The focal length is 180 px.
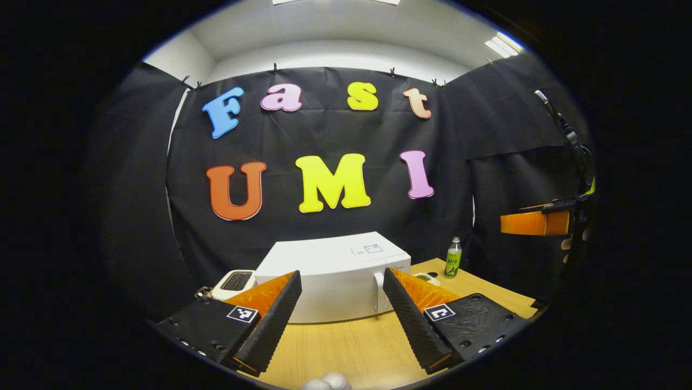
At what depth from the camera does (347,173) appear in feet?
2.64

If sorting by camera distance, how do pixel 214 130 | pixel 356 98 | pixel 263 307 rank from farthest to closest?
pixel 356 98 → pixel 214 130 → pixel 263 307

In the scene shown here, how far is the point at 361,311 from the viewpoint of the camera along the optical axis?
0.39 metres

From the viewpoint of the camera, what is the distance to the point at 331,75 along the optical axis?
0.77 metres

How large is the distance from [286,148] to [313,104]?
306mm

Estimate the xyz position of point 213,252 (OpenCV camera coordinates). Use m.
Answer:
(-0.633, 0.301, 0.616)

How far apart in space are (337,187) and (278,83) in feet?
2.45

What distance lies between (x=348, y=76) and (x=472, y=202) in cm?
115.8

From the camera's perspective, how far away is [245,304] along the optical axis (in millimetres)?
73

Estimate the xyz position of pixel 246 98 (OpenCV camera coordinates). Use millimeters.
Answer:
(-522, -599, 663)

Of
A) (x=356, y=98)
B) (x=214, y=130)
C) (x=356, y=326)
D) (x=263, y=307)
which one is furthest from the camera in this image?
(x=356, y=98)

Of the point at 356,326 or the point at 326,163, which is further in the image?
the point at 326,163

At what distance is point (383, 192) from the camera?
2.713 feet

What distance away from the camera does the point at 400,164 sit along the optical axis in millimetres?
839

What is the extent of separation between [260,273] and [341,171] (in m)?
0.60

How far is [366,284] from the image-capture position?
1.232 ft

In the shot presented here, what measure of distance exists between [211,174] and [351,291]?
31.14 inches

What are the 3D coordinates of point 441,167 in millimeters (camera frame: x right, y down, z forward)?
(550, -198, 864)

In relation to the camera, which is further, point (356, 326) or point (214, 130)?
point (214, 130)

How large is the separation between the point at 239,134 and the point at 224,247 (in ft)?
2.01

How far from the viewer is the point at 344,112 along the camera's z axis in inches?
31.43

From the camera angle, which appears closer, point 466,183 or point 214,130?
point 214,130

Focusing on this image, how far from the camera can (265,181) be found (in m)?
0.71
